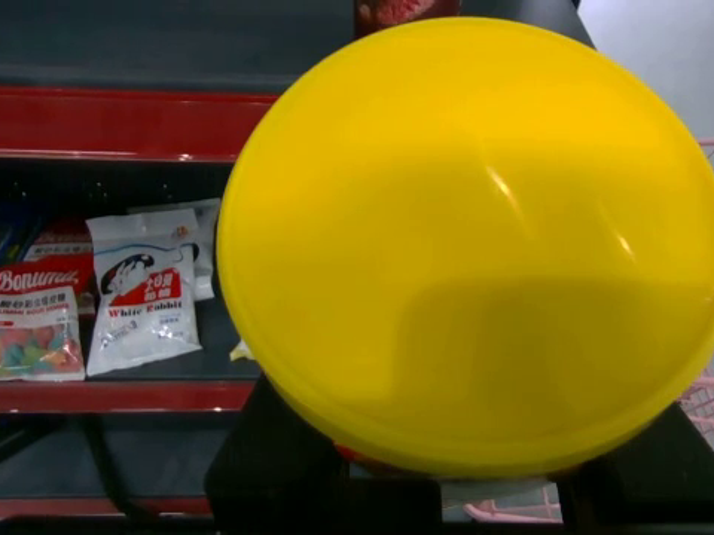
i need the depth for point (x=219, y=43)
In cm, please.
31.6
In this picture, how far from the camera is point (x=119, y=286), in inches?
25.9
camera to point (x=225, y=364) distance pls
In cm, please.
63.0
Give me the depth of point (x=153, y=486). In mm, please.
927
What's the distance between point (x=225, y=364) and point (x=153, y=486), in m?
0.457
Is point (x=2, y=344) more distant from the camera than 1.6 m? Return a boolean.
False
